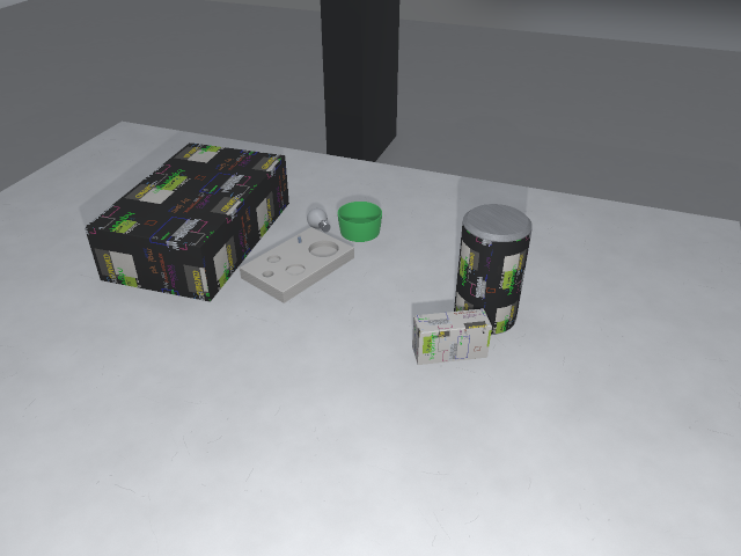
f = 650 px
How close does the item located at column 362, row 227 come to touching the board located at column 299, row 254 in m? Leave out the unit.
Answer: 0.02
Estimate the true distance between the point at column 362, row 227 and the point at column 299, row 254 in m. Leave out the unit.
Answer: 0.09
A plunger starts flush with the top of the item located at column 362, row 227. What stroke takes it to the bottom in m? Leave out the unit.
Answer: 0.02
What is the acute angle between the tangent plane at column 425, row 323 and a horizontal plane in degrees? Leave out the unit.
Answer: 0
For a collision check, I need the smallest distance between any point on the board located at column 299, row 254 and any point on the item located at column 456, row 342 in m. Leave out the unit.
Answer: 0.15
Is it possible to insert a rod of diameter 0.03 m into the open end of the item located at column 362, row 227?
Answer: Yes.
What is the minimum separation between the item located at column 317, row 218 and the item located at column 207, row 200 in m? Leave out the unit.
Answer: 0.05
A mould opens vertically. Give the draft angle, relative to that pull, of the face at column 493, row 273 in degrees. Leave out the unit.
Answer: 0
